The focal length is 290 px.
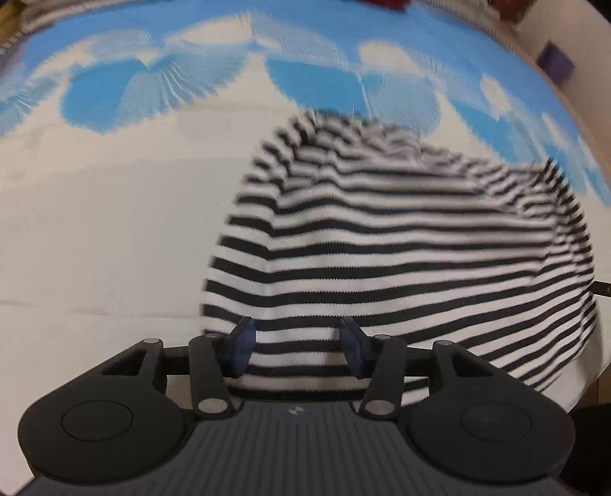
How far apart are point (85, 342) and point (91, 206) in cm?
11.7

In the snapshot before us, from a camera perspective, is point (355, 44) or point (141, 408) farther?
point (355, 44)

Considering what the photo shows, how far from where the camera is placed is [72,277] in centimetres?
17.5

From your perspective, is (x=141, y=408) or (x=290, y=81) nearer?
(x=141, y=408)

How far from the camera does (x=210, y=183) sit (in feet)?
0.75

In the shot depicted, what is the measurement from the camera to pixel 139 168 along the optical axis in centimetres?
22.0

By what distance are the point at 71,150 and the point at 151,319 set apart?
0.21 metres

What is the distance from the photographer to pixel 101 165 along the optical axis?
0.21 meters

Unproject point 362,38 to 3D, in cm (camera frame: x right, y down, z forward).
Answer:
(11.7, -40.8, 41.2)

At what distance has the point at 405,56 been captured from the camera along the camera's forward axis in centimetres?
41.5

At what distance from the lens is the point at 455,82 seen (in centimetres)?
42.1

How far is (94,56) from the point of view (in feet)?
0.92

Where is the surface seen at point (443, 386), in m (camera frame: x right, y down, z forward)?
(0.038, 0.035, 0.063)

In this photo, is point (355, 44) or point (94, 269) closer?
point (94, 269)

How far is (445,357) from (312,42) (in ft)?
1.54

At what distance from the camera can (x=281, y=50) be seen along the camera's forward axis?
1.095ft

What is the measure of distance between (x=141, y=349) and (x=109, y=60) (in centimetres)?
44.5

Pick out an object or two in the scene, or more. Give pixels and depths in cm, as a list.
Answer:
- bed sheet (96,229): 19.3 cm
